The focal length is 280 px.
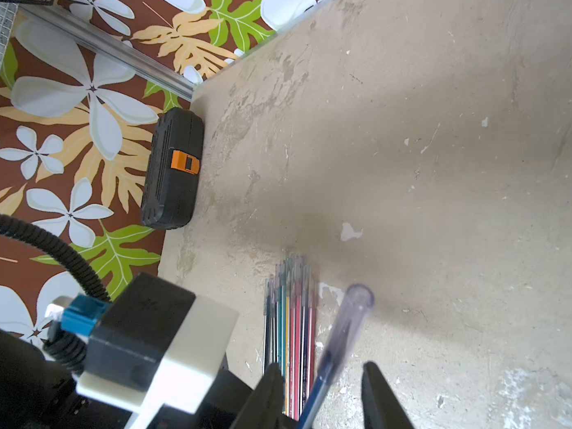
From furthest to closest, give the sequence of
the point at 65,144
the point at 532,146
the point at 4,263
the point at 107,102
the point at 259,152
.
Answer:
the point at 107,102
the point at 65,144
the point at 4,263
the point at 259,152
the point at 532,146

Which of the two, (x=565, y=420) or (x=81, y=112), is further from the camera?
(x=81, y=112)

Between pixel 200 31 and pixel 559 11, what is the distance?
1.982 ft

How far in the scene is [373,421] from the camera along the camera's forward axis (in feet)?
0.24

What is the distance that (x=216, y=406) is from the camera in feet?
0.52

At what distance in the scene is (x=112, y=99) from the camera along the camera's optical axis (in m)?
0.72

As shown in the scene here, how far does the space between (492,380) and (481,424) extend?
3.3 cm

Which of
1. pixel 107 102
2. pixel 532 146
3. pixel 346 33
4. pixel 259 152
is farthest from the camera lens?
pixel 107 102

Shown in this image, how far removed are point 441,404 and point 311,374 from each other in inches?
5.68

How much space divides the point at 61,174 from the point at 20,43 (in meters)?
0.24

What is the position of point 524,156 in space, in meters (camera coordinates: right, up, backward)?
(0.189, 0.043, -0.197)

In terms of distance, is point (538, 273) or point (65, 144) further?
point (65, 144)

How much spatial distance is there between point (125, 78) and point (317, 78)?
0.57m

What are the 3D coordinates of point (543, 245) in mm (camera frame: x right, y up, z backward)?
(188, -21, -179)

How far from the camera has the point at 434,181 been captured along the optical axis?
0.25 metres

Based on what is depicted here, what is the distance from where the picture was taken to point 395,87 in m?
0.30

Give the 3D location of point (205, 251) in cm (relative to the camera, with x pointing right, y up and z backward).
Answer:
(-15.2, -6.8, -56.0)

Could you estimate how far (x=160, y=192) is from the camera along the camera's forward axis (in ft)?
1.99

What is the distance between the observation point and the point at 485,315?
0.20m

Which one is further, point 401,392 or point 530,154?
point 401,392

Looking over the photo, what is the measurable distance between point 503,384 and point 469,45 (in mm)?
276

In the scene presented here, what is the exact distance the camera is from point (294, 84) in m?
0.44

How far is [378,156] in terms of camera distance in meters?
0.30
